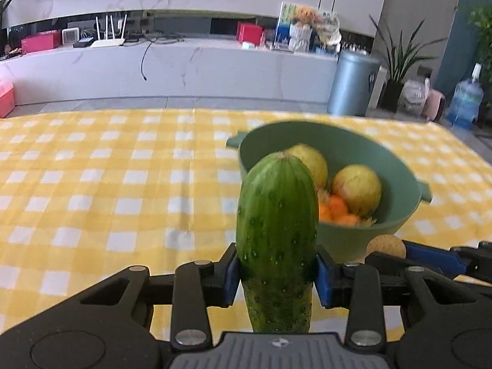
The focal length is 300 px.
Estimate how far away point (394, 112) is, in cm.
206.7
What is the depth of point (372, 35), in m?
1.941
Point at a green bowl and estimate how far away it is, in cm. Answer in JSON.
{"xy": [343, 148], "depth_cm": 38.3}
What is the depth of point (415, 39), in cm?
201.2
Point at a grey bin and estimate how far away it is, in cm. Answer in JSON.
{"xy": [357, 70], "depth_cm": 156.7}
